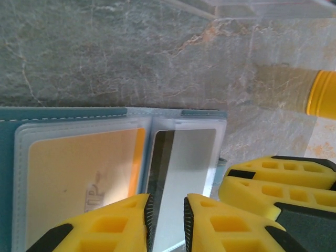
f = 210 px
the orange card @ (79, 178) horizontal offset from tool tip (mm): left 36
